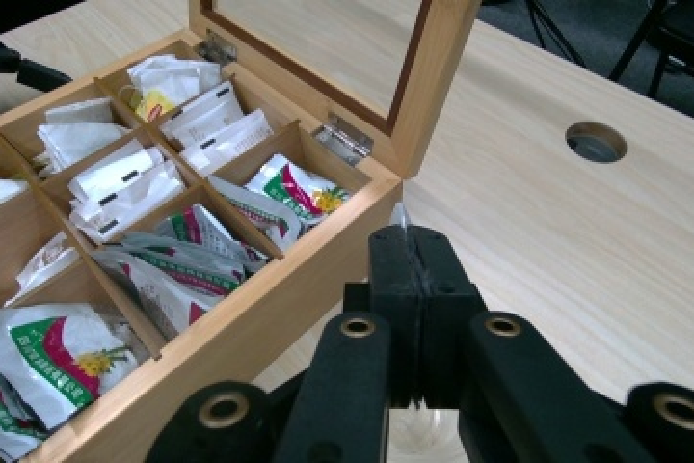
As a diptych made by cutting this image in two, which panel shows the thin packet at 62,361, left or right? left
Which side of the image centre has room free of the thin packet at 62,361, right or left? right
